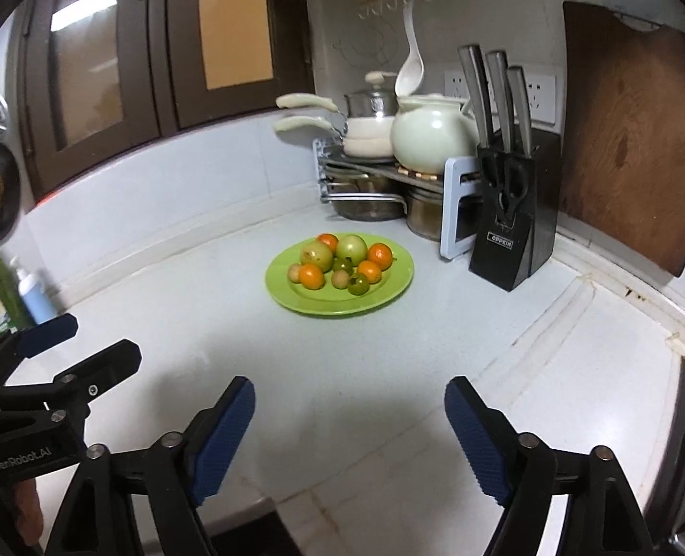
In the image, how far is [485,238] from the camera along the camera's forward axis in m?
0.39

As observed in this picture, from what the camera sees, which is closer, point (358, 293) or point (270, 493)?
point (270, 493)

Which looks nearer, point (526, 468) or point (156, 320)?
point (526, 468)

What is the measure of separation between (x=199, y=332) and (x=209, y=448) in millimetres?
343

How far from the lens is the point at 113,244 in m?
0.51

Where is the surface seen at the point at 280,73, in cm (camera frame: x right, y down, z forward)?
(-15.8, -51.7, 60.5)

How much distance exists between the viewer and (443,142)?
384mm

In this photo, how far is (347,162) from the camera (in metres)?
0.57

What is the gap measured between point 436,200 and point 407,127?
135mm

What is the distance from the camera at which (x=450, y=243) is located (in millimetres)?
432

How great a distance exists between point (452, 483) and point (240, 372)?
0.25 m

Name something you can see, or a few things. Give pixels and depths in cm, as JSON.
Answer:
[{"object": "green plate", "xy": [329, 304], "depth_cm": 37.7}]

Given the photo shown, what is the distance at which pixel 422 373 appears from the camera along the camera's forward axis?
0.943ft

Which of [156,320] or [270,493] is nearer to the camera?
[270,493]

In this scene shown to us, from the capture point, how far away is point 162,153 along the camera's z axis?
0.50m

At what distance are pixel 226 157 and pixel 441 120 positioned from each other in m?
0.45

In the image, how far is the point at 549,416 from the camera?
0.708ft

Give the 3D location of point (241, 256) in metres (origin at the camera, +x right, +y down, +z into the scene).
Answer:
(-0.195, -0.043, 0.547)
